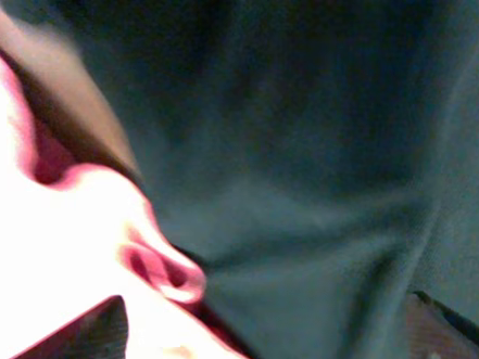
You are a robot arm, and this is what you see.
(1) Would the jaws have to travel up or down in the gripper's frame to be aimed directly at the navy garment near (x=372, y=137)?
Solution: up
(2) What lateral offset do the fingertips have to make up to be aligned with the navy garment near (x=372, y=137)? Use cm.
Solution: right: 3.6
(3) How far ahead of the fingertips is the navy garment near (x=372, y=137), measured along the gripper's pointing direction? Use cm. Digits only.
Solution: 4.4
